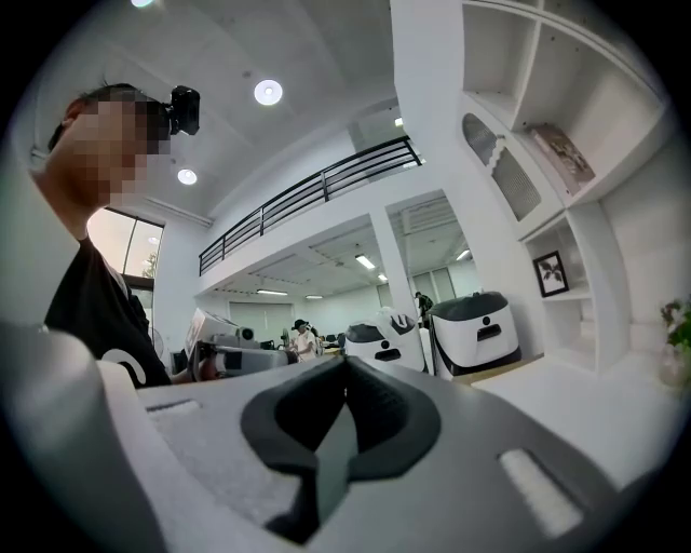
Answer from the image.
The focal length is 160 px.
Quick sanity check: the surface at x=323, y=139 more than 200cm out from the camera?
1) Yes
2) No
1) Yes
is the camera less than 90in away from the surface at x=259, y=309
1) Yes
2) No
2) No
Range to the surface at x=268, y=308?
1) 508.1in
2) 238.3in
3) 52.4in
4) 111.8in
2) 238.3in
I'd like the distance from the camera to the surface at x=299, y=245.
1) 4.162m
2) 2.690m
2) 2.690m
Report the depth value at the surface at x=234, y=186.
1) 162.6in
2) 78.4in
1) 162.6in
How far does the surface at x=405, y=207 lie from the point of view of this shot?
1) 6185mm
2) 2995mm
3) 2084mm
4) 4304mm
3) 2084mm
